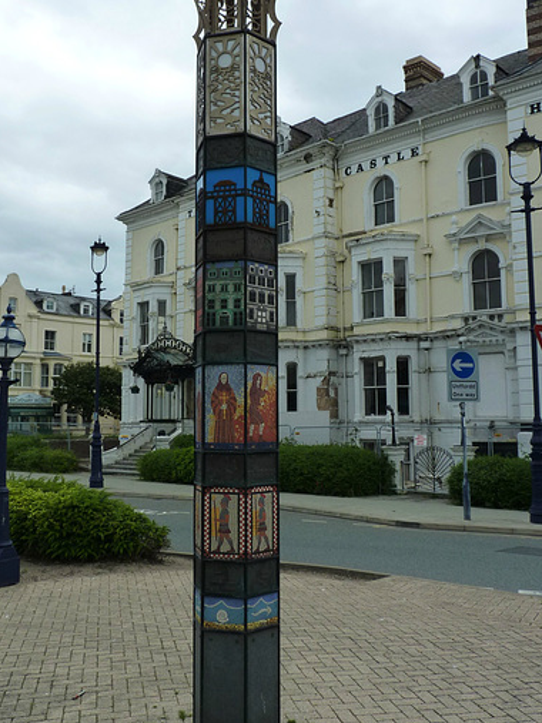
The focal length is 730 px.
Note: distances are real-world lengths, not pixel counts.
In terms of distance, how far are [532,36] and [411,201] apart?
6845mm

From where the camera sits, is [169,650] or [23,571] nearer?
[169,650]

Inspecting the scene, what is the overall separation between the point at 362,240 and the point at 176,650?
22.3m

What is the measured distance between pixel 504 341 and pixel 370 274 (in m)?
5.88

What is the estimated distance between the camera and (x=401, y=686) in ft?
18.9

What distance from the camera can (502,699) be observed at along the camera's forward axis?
552 centimetres

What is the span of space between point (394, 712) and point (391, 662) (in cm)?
113

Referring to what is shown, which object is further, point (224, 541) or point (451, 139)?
point (451, 139)

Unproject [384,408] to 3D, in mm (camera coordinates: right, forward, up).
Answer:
(4159, 27017, -1717)

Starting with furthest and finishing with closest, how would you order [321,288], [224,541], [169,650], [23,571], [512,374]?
[321,288], [512,374], [23,571], [169,650], [224,541]

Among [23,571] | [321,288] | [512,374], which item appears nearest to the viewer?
[23,571]

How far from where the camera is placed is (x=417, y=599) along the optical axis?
28.4 feet

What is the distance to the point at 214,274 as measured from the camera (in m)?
4.92

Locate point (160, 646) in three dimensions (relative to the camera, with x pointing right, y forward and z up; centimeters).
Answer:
(-101, 676, -259)

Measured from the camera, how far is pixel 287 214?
3008 cm

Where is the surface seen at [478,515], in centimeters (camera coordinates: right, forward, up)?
(460, 1648, -341)

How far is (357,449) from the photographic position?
22102 millimetres

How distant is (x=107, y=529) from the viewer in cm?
1040

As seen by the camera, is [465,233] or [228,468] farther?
[465,233]

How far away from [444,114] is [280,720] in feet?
79.3

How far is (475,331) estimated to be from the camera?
80.9 feet

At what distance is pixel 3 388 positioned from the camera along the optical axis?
9892 millimetres

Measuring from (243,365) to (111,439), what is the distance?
36653 mm
